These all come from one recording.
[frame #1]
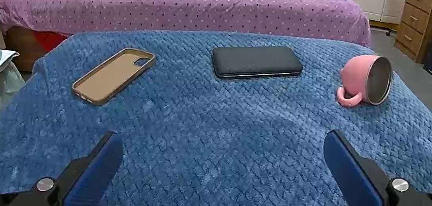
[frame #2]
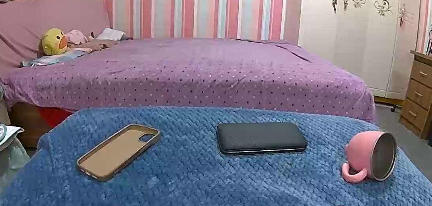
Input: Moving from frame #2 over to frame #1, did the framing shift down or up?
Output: down
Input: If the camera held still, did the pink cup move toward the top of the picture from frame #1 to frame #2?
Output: no
